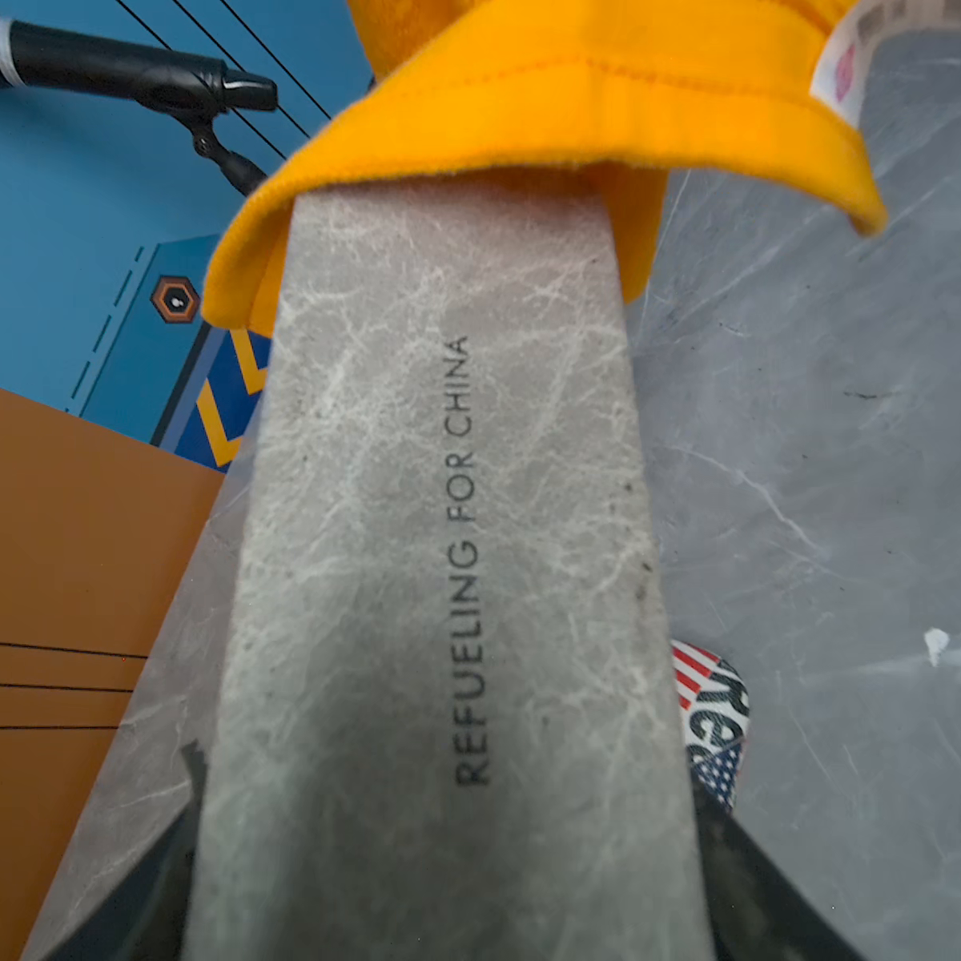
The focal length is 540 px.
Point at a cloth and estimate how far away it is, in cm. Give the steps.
Pixel: (614, 91)
Opposite edges: (278, 170), (836, 115)
Apparent size = √((836 - 278)² + (170 - 115)²) = 561 px
Actual size ≈ 10.7 cm
Depth = focal length · actual size / apparent size = 540 · 10.7 / 561 = 10.3 cm
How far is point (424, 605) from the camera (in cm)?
8.2
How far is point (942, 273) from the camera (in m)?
0.258
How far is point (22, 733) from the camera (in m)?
0.510
